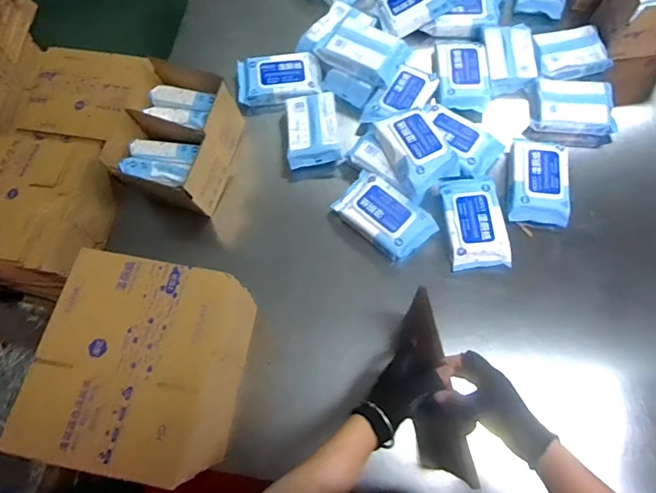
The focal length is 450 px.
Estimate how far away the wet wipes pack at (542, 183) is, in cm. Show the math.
Edges: (538, 142), (538, 226)
Physical span ~ 16.0 cm
Apparent span = 226 - 142 = 84 px
Depth = focal length * physical span / apparent span = 450 * 16.0 / 84 = 85.7 cm
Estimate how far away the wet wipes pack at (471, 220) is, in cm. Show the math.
Edges: (468, 179), (482, 267)
Physical span ~ 16.4 cm
Apparent span = sqrt((482 - 468)**2 + (267 - 179)**2) = 89 px
Depth = focal length * physical span / apparent span = 450 * 16.4 / 89 = 82.9 cm
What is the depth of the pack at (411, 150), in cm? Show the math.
Edges: (379, 121), (421, 201)
Physical span ~ 16.9 cm
Apparent span = sqrt((421 - 379)**2 + (201 - 121)**2) = 90 px
Depth = focal length * physical span / apparent span = 450 * 16.9 / 90 = 84.5 cm
